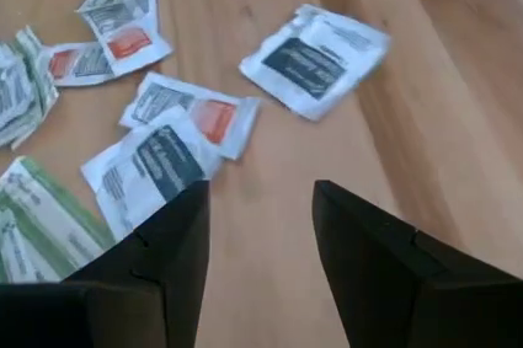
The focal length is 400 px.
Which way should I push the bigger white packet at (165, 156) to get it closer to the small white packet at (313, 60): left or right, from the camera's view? right
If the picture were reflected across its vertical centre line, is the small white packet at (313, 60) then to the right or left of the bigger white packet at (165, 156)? left
